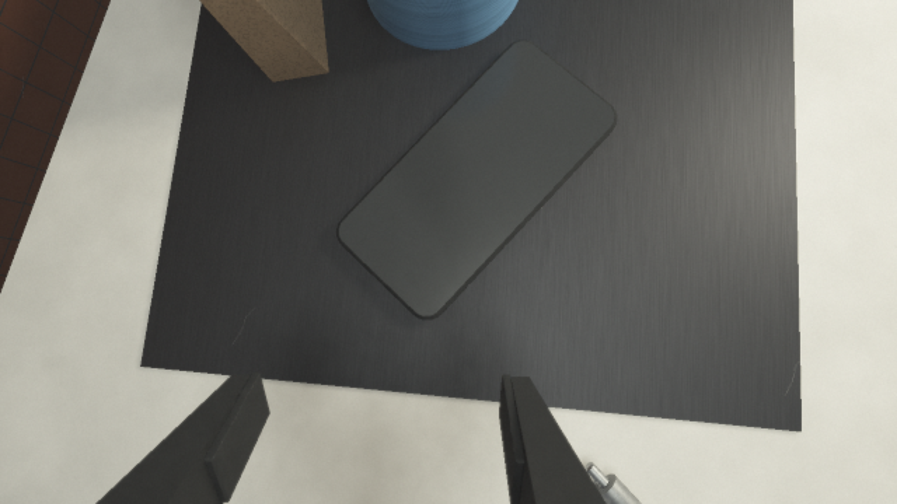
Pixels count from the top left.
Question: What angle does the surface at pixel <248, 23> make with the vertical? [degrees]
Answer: 0°.

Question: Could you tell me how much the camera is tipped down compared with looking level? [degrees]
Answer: 81°.

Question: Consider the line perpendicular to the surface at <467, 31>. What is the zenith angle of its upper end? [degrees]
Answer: 89°.

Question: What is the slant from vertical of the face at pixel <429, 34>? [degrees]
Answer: 1°.

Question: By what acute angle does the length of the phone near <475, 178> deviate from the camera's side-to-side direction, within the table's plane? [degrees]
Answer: 47°.

